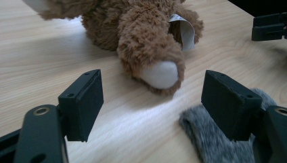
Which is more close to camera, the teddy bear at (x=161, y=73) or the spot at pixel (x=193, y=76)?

teddy bear at (x=161, y=73)

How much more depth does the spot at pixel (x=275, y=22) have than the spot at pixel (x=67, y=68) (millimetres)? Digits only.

94

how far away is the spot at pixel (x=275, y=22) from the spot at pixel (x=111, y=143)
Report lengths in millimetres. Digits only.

372

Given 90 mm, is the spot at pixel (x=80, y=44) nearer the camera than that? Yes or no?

no

